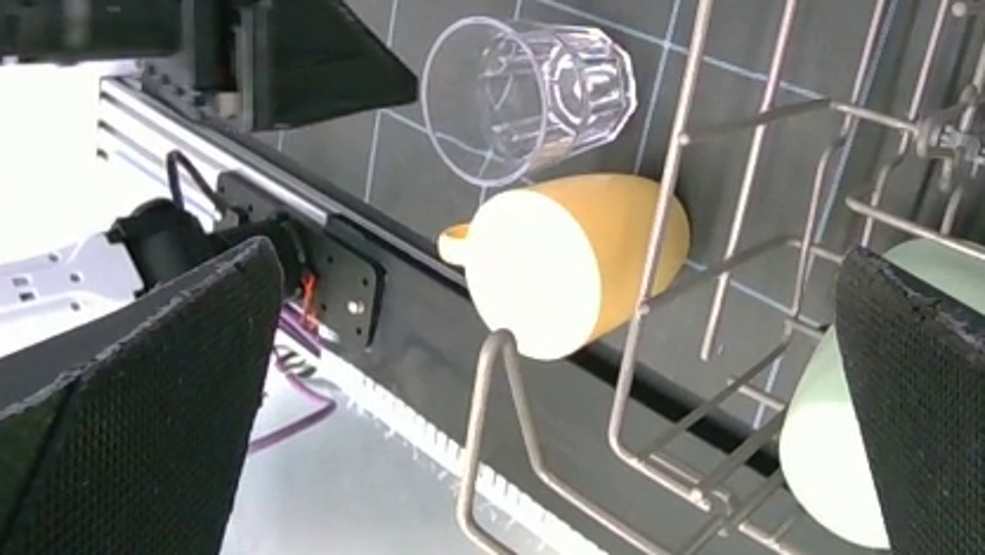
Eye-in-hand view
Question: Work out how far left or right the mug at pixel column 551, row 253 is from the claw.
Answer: 0.8 cm to the left.

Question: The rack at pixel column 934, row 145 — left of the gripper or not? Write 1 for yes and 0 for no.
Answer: 0

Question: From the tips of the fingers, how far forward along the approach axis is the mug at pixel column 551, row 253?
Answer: 15.2 cm.

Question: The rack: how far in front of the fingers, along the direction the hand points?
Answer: 17.1 cm.

